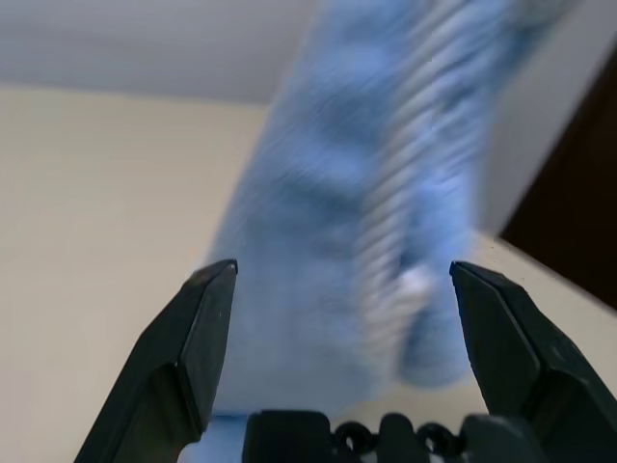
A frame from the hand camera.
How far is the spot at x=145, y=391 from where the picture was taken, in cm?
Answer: 6.6 centimetres.
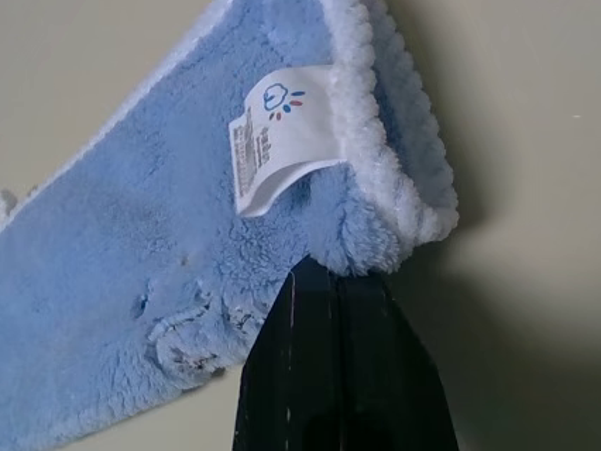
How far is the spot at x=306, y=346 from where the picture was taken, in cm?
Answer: 9.2 centimetres.
